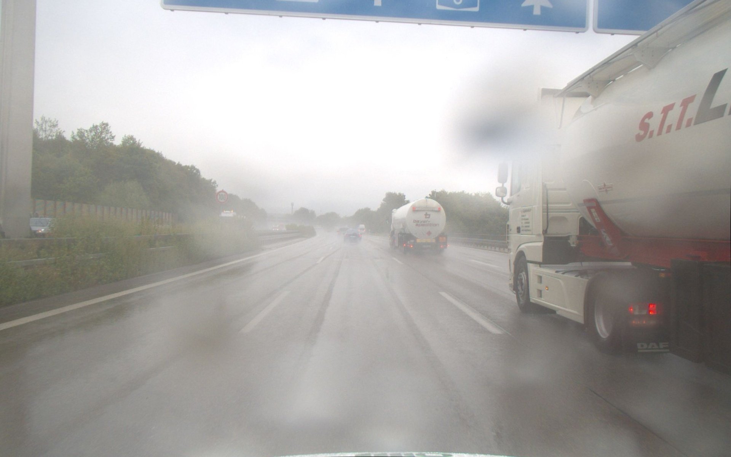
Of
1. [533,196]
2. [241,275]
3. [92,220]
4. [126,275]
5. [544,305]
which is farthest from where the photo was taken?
[241,275]

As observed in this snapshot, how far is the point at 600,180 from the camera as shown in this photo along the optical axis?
817cm

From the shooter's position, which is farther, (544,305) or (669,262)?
(544,305)

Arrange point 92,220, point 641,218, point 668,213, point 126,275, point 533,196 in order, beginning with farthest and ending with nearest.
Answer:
point 92,220 → point 126,275 → point 533,196 → point 641,218 → point 668,213

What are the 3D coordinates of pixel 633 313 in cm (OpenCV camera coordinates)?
(279, 90, 655)

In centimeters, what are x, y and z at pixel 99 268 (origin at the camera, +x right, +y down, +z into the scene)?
(-647, 99, 1462)

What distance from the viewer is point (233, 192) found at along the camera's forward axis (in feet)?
117

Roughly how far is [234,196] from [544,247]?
90.8 ft

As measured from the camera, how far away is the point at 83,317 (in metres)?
14.2

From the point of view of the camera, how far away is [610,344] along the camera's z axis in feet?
22.5

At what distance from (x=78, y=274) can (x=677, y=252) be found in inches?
506

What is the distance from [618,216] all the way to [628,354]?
2.16m

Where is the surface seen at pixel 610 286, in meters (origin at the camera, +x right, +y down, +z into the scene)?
(3.02, 0.74, 7.75)

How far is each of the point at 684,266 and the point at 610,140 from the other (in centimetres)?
175

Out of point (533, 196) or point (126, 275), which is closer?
point (533, 196)

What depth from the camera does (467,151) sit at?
49.3 ft

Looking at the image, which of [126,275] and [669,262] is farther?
[126,275]

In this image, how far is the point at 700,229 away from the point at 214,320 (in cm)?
3200

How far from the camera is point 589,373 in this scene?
264 inches

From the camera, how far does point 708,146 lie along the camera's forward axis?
564 centimetres

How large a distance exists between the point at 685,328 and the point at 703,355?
295 mm

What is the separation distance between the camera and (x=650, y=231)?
24.5ft

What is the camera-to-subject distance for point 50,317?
1026cm
